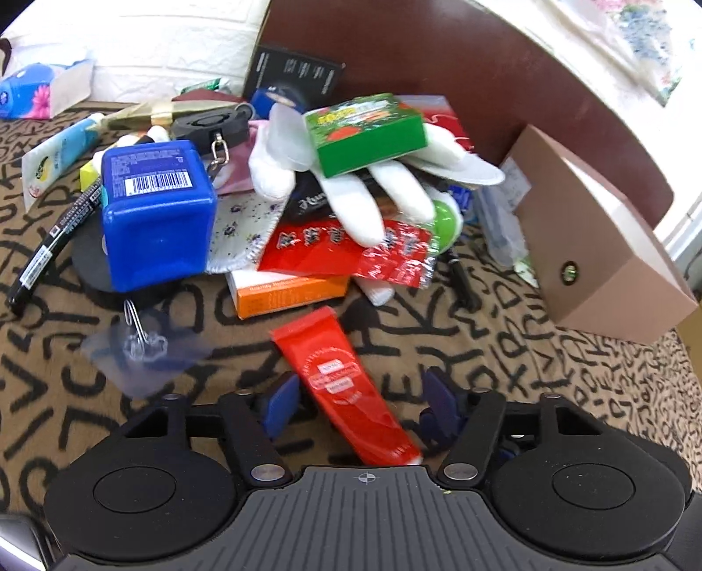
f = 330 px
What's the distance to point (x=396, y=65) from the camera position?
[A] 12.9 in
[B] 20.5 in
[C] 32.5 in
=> [A]
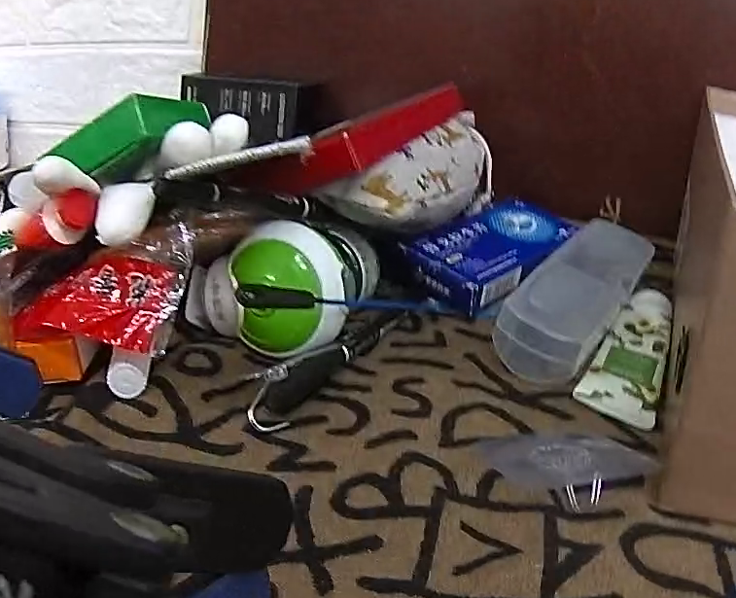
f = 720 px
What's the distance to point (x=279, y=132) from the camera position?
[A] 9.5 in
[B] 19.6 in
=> [B]
